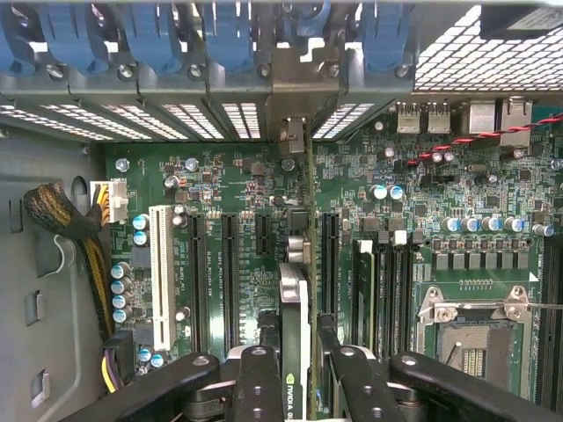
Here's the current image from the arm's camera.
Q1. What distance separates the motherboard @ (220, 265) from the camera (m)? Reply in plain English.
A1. I'd say 0.216 m.

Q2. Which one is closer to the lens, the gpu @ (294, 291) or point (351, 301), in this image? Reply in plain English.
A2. The gpu @ (294, 291) is nearer.

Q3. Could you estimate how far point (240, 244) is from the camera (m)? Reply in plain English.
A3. The depth is 0.215 m.

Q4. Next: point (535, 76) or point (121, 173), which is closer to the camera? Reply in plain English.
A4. I'd say point (535, 76).

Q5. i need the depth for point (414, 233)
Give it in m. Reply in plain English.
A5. Approximately 0.200 m.

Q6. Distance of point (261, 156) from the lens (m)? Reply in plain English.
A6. 0.212 m.

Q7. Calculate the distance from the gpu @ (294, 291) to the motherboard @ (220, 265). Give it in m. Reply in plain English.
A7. The distance is about 0.090 m.

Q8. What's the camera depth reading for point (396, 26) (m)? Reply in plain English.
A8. It's roughly 0.088 m from the lens.

